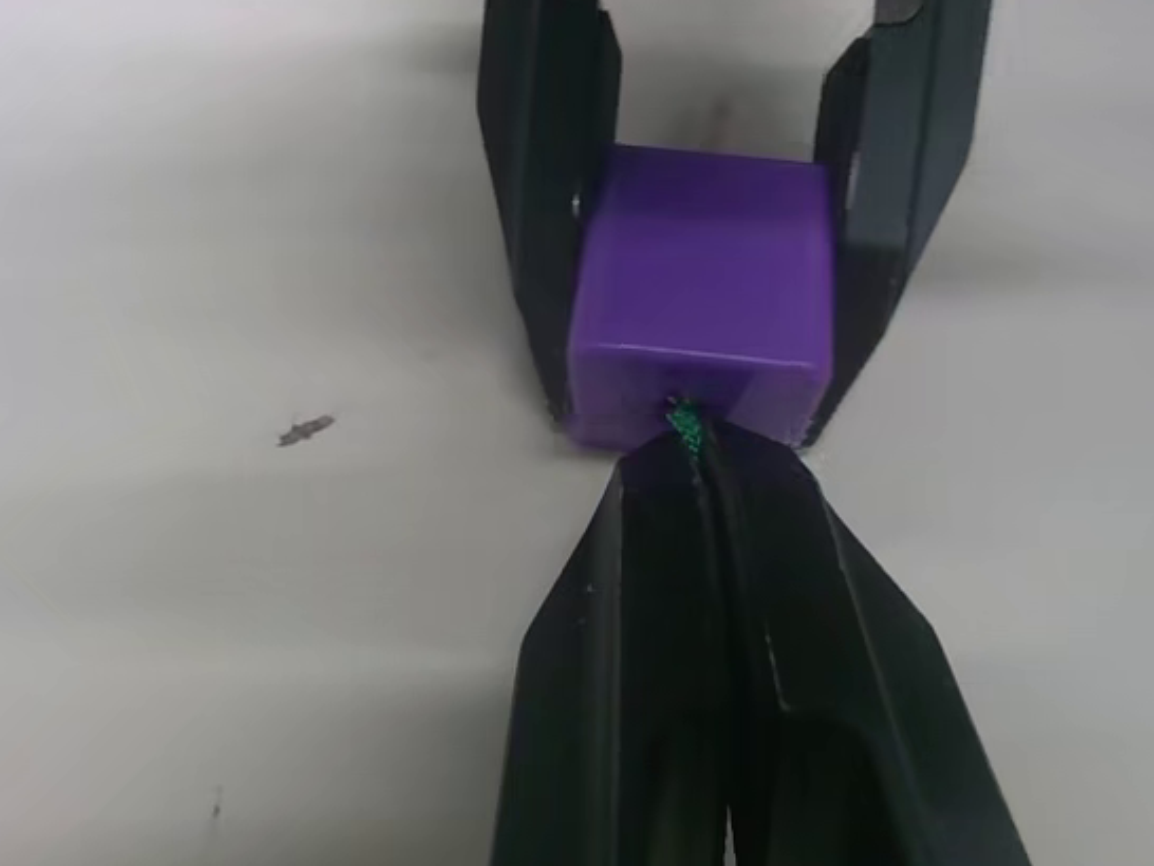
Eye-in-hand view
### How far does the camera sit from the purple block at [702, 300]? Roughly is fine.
9 cm.

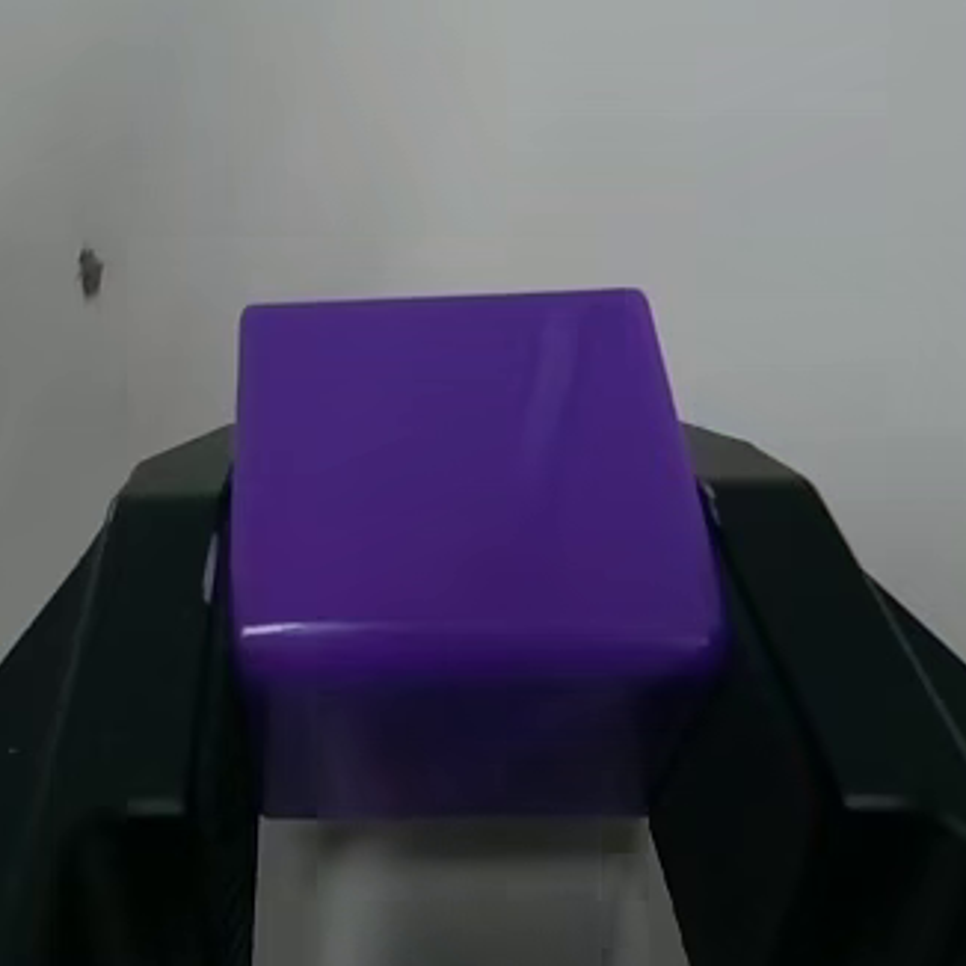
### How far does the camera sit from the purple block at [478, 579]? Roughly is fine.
7 cm.

